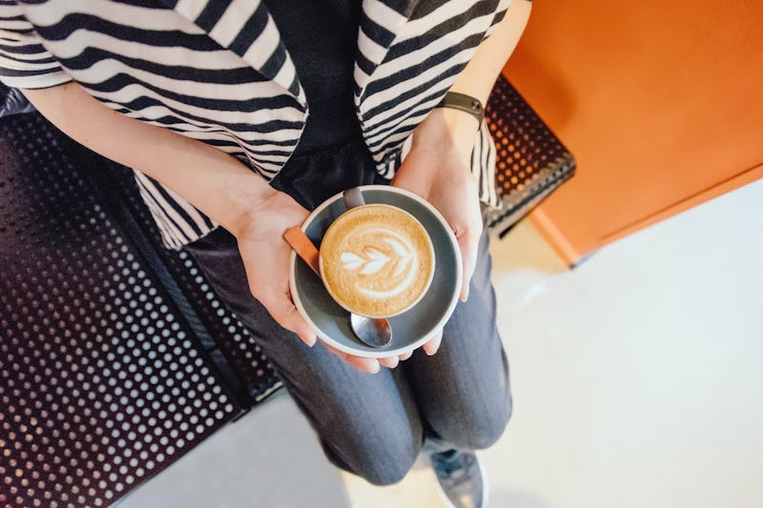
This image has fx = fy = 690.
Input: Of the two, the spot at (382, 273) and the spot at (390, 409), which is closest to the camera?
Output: spot at (382, 273)
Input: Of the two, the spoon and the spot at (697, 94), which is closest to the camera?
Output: spoon
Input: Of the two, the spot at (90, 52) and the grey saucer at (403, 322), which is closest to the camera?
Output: spot at (90, 52)
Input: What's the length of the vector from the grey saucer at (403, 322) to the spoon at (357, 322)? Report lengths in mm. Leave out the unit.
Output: 41
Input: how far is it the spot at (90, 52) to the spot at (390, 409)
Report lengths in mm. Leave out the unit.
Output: 465
